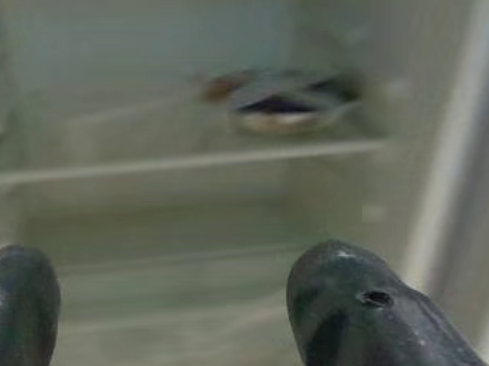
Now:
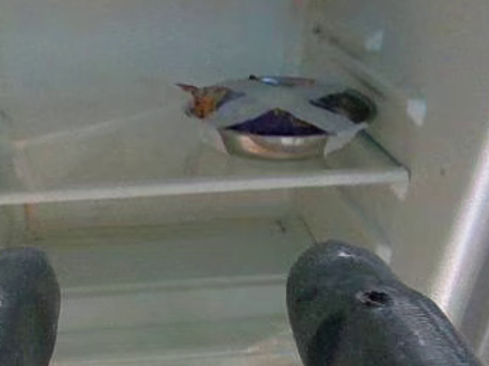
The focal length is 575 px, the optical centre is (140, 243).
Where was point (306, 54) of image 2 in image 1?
[293, 51]
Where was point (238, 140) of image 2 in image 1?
[244, 120]
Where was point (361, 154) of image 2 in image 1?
[348, 127]
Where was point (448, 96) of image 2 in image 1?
[421, 76]
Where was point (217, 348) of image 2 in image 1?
[231, 306]
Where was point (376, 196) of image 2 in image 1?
[362, 161]
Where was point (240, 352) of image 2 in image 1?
[250, 308]
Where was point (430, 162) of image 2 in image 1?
[408, 131]
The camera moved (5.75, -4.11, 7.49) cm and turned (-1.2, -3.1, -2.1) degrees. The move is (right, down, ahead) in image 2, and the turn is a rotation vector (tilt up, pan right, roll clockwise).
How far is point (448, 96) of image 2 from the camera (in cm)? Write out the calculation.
Same point in image 1: (421, 76)
Lens distortion: small
With the camera's turn undone = (421, 76) rotated by (1.2, 3.1, 2.1) degrees = (469, 69)
Parallax in y = 69 - 96 = -27 px
Pixels from centre = 69 - 243 = -174 px
Depth = (focal length * move down - pixels from centre * move ahead) / parallax = (575 * (-4.11) - (-174) * 7.49) / (-27) = (-2363.25 - (-1303.26)) / (-27) = -1059.99 / (-27) = 39.3 cm
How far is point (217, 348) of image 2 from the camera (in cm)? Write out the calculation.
Same point in image 1: (231, 306)
Lens distortion: small
With the camera's turn undone = (231, 306) rotated by (1.2, 3.1, 2.1) degrees = (261, 298)
Parallax in y = 298 - 348 = -50 px
Pixels from centre = 298 - 243 = 55 px
Depth = (focal length * move down - pixels from centre * move ahead) / parallax = (575 * (-4.11) - 55 * 7.49) / (-50) = (-2363.25 - 411.95) / (-50) = -2775.2 / (-50) = 55.5 cm
